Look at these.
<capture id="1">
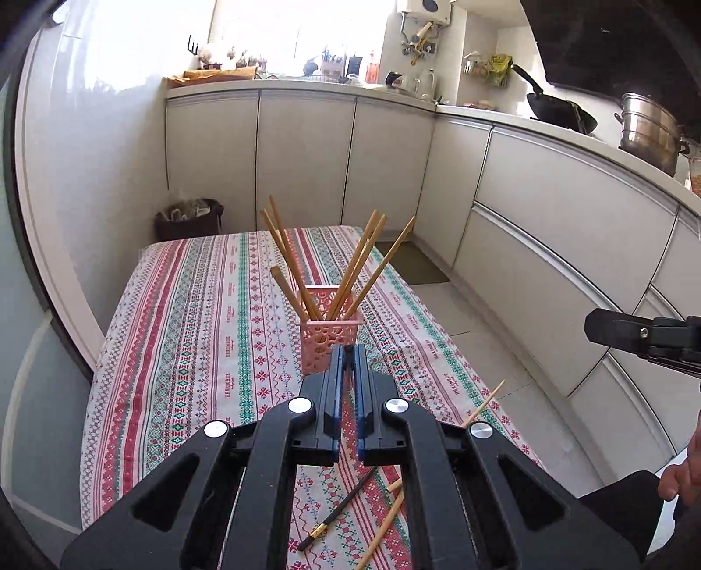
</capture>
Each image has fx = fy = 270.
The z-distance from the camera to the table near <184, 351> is 34.1 cm.
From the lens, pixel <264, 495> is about 4.0 cm away.
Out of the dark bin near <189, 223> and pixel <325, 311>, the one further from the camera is the dark bin near <189, 223>.
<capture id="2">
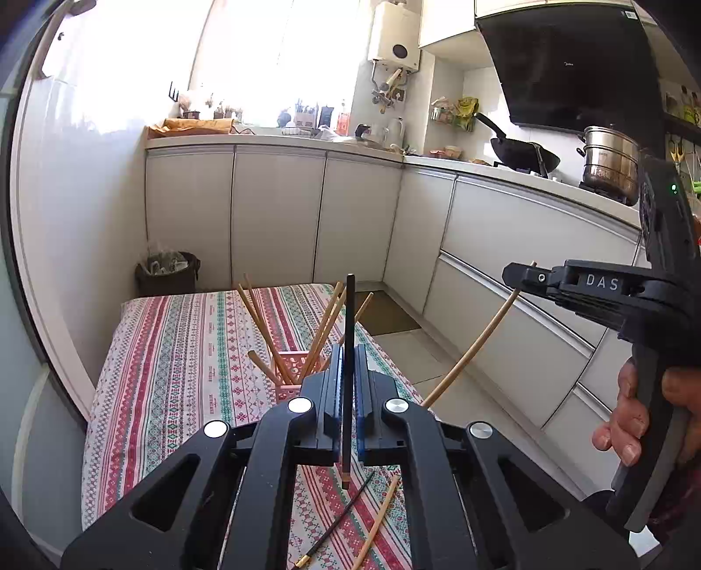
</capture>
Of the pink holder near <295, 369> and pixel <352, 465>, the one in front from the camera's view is pixel <352, 465>.
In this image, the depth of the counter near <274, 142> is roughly 95.2 cm.
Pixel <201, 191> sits 93.3 cm from the camera.
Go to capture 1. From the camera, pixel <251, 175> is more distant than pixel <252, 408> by 69.8 cm.
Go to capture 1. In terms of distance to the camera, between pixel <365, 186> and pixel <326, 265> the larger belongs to pixel <365, 186>.
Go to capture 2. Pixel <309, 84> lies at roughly 139.9 cm from the camera.
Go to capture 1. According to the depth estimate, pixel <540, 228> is 66.0 cm from the camera.
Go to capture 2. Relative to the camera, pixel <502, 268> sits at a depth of 77.9 cm.
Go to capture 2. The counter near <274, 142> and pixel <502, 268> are 97.5 cm apart.
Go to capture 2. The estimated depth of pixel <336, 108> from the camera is 148.9 cm.
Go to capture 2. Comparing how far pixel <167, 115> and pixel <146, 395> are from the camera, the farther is pixel <167, 115>.
